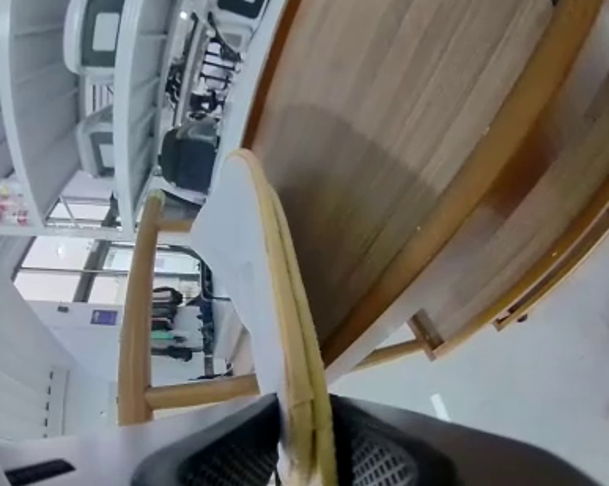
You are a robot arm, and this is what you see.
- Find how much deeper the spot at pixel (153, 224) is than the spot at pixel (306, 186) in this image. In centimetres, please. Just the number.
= 11.1
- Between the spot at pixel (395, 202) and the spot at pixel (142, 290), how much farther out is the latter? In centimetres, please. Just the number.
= 10.6
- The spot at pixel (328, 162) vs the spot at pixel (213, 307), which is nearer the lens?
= spot at pixel (328, 162)
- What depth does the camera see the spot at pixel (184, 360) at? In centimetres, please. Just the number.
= 319.9
